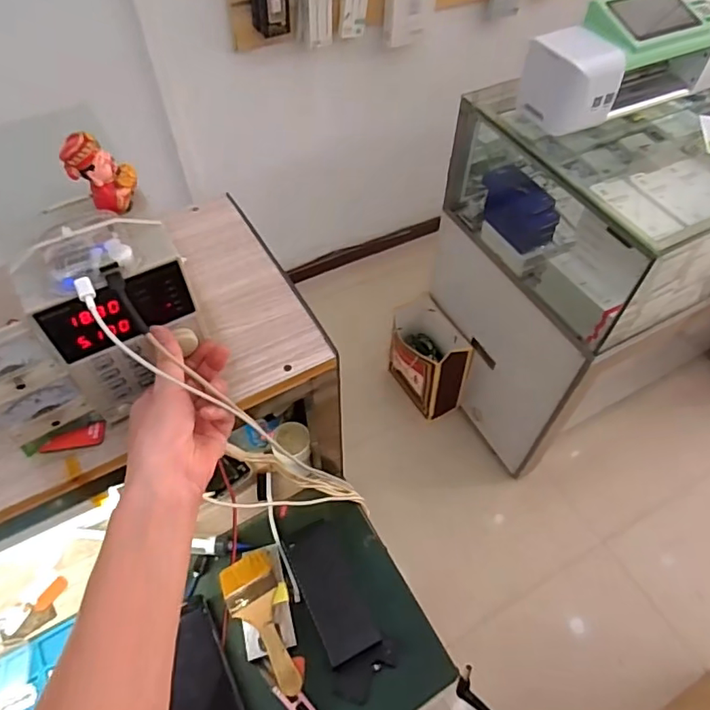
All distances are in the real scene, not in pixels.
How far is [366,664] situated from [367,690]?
1.03 inches

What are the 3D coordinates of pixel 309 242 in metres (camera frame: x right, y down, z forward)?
(-0.155, -0.388, 1.851)

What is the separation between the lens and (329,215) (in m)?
1.80

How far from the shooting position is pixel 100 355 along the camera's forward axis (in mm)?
427

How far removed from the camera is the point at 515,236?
1.17 m

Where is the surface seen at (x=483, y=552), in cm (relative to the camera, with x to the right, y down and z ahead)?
(37.7, 57.8, 155.4)

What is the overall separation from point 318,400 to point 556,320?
742 mm

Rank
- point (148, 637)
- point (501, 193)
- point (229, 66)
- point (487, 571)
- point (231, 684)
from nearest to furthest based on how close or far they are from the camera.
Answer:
point (148, 637), point (231, 684), point (501, 193), point (229, 66), point (487, 571)

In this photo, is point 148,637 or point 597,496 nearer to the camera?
point 148,637

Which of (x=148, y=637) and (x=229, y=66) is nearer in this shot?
(x=148, y=637)

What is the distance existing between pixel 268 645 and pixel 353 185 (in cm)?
144.1

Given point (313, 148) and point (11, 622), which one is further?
point (313, 148)

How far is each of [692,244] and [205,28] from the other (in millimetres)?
1152

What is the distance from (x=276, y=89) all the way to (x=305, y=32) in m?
0.17

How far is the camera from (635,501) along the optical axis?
1.46 m

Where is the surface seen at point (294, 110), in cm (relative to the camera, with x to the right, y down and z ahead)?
(-16.9, -69.1, 151.7)

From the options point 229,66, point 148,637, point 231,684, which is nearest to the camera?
point 148,637

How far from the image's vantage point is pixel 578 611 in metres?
1.40

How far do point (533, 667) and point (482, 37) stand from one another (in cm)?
174.1

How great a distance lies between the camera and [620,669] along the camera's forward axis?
51.46 inches

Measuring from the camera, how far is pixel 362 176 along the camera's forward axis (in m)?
1.74

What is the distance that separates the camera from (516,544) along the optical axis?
149.8 centimetres

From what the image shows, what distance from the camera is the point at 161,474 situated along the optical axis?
1.247 ft
